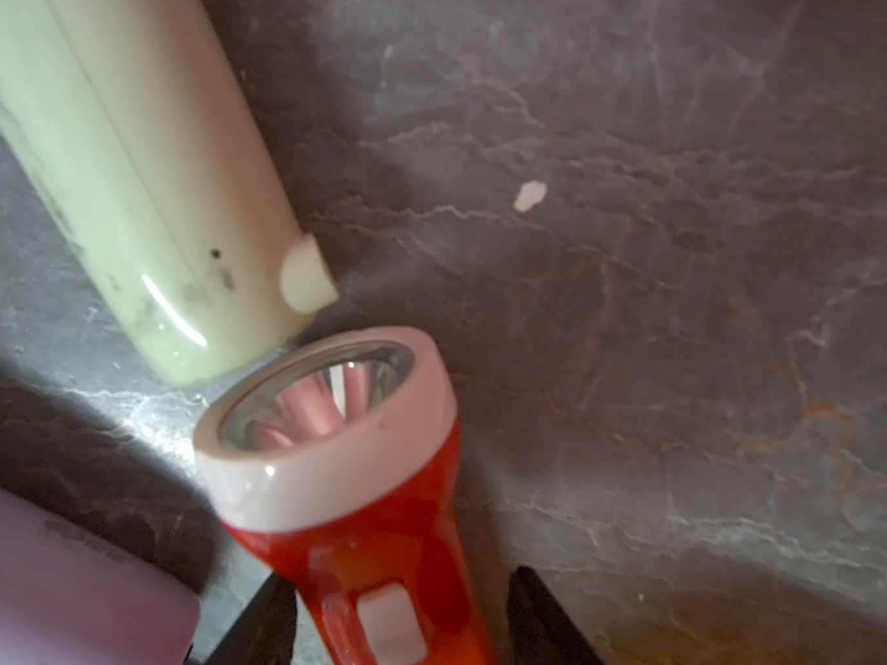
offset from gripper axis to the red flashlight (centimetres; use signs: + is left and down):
(+1.1, -4.6)
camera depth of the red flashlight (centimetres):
6.7
